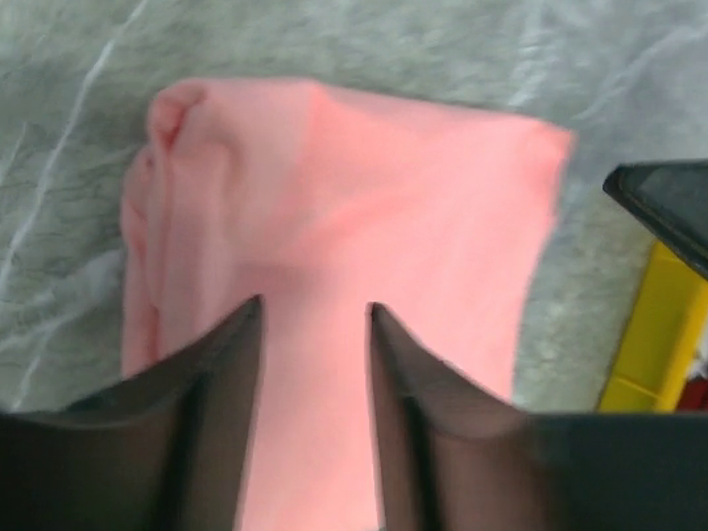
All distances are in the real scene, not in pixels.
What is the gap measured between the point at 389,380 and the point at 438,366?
0.010 meters

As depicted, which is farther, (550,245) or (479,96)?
(550,245)

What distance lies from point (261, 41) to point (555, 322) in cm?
32.3

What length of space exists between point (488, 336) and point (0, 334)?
0.803 feet

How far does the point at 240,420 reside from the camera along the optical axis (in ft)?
0.377

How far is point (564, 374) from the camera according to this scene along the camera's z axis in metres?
0.453

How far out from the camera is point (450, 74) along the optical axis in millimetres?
252

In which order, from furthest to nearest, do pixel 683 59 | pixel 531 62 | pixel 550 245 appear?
1. pixel 683 59
2. pixel 550 245
3. pixel 531 62

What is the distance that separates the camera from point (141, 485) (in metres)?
0.059

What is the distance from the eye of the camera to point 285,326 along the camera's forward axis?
0.212 meters

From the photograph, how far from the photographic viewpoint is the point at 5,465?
1.56 inches

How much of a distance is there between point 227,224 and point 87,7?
0.076 m

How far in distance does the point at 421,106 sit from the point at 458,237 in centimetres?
7.5

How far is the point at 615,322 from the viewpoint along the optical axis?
494 millimetres

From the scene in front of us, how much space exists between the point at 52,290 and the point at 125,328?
2.8 cm

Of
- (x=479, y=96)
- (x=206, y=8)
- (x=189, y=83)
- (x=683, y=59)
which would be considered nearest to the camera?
(x=189, y=83)

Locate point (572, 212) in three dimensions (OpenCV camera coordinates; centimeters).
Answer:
(15.7, -3.8, 37.5)

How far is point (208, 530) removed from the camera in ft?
0.296

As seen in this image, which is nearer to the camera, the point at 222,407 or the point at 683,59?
the point at 222,407

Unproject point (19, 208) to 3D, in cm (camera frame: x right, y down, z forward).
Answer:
(-10.1, -1.7, 15.0)

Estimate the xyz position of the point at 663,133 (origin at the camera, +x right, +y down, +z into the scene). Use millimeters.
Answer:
(261, -111, 438)

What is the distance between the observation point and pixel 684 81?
1.429 ft

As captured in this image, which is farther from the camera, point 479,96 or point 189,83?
point 479,96
